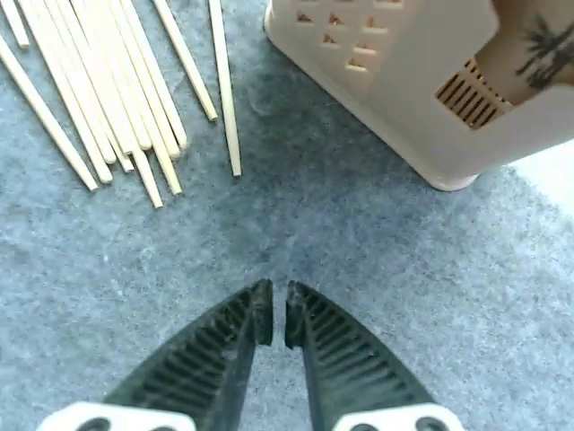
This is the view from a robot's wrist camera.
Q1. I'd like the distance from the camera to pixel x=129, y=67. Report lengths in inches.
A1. Around 8.0 in.

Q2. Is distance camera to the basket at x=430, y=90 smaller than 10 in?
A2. Yes

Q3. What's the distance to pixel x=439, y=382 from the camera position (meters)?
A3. Around 0.203 m.

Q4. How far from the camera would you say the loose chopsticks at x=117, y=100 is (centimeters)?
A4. Close to 19.9 cm.

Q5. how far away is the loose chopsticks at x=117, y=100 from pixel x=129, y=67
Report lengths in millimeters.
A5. roughly 18 mm

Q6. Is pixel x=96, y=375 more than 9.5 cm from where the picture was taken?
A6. Yes

